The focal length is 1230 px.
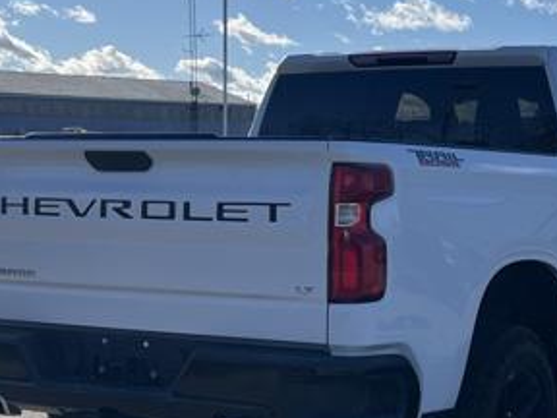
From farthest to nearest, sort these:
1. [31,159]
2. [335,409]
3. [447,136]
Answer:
[447,136]
[31,159]
[335,409]

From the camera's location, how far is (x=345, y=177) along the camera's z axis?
4153 mm

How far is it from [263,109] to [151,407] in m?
2.67

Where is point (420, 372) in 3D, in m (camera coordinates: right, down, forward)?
(0.51, 0.59, 4.38)

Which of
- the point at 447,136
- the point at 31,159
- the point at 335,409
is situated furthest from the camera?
the point at 447,136

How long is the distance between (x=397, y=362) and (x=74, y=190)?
4.76 feet

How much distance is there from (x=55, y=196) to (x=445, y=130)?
2190 millimetres

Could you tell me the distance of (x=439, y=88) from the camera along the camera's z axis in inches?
246

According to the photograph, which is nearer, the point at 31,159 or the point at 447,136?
the point at 31,159

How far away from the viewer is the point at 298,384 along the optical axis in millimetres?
4163

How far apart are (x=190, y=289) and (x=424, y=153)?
975mm

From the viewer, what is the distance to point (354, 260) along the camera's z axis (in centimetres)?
415

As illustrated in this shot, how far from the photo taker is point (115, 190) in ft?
15.4

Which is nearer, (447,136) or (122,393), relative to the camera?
(122,393)

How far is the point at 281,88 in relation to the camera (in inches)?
266

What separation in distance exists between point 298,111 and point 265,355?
103 inches

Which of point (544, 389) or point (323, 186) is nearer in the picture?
point (323, 186)

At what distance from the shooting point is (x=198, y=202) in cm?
444

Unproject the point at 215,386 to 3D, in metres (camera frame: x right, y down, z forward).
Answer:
(-0.22, 0.62, 4.34)

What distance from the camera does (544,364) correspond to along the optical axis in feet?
16.8

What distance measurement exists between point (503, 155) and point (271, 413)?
4.80ft

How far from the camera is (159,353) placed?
4.56 meters

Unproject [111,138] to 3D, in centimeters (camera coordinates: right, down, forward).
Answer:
(-64, -27, 479)
